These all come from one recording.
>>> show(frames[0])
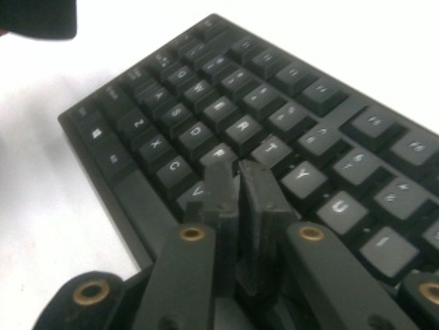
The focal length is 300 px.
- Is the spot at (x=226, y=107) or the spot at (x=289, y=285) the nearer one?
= spot at (x=289, y=285)
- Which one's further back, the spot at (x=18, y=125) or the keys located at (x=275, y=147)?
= spot at (x=18, y=125)
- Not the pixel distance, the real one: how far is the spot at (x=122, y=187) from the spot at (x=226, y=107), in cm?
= 6.4
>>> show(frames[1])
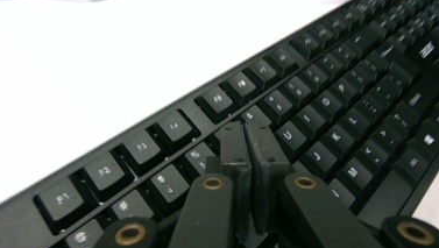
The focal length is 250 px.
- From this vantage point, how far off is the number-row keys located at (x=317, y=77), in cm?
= 16.0
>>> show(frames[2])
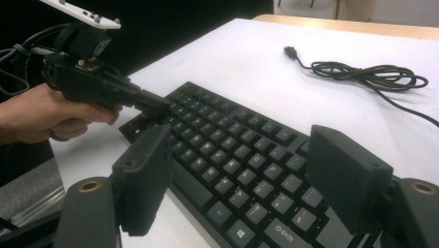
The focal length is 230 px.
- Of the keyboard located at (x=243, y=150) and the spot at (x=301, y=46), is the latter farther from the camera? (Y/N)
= Y
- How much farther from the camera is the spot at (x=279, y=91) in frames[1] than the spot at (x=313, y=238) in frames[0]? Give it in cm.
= 8.1
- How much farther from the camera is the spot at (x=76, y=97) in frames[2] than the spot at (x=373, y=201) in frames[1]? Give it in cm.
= 12.2
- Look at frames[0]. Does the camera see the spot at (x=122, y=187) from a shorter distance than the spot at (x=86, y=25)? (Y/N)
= Y
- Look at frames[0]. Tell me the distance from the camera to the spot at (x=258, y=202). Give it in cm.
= 7.6
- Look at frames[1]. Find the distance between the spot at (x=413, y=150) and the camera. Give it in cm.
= 14.7
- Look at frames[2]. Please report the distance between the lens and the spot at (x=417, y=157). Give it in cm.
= 19.8
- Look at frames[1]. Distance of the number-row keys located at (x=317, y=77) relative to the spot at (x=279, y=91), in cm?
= 3.1
